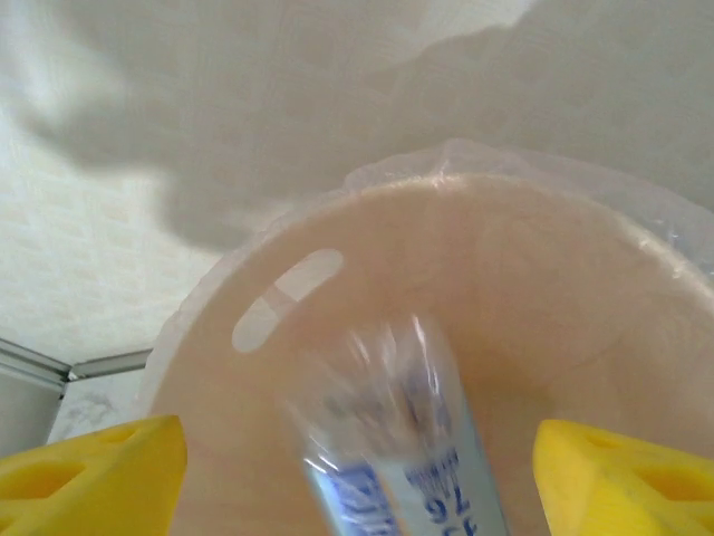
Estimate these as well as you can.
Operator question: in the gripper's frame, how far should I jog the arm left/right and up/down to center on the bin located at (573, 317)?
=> right 12.7 cm and down 6.2 cm
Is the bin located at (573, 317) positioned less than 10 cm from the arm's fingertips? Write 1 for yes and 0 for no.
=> 0
